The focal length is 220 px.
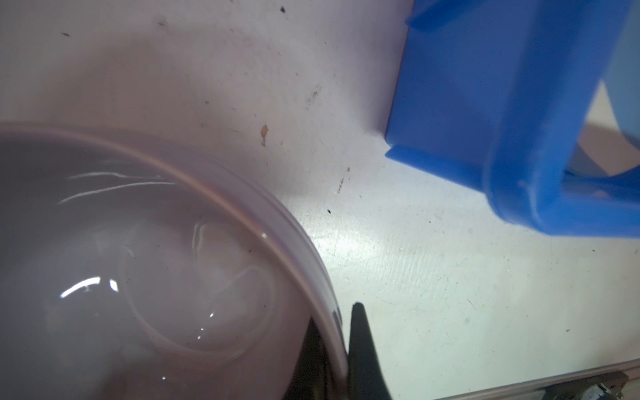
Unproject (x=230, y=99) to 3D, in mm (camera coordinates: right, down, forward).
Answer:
(-48, -47, 117)

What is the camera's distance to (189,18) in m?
0.103

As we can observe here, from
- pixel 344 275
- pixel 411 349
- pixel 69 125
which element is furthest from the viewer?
pixel 411 349

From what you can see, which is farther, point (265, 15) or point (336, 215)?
point (336, 215)

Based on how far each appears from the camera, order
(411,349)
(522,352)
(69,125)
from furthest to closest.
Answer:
(522,352)
(411,349)
(69,125)

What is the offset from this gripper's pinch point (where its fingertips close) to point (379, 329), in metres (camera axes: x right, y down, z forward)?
(0.051, 0.058, 0.101)

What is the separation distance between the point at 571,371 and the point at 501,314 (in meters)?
0.229

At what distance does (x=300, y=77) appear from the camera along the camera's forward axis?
123 mm

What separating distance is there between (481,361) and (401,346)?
12.5 centimetres

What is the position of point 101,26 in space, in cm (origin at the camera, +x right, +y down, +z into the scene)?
(-9.5, -6.8, 9.6)

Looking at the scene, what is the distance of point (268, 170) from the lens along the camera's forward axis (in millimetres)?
132

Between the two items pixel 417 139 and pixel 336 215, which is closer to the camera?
pixel 417 139

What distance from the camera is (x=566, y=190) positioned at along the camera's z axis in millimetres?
61

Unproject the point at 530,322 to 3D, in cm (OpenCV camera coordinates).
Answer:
(24.2, 13.7, 25.9)

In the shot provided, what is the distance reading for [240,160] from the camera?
12.7cm

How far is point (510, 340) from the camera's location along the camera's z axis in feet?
0.847

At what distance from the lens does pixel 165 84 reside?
0.108 m

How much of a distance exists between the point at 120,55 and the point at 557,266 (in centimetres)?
39.5

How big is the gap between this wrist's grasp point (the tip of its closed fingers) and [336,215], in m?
0.071

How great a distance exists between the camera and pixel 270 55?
116 mm

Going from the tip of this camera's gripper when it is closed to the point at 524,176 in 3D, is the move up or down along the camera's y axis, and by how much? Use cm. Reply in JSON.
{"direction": "up", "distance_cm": 5.6}

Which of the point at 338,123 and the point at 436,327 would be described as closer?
the point at 338,123

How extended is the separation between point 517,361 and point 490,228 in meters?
0.205

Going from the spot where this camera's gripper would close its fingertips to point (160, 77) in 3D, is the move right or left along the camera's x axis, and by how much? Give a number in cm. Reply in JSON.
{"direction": "left", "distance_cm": 7.6}

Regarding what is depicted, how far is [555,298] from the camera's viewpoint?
0.260 m

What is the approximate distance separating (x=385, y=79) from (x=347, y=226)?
0.091 m

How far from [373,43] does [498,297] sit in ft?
0.836
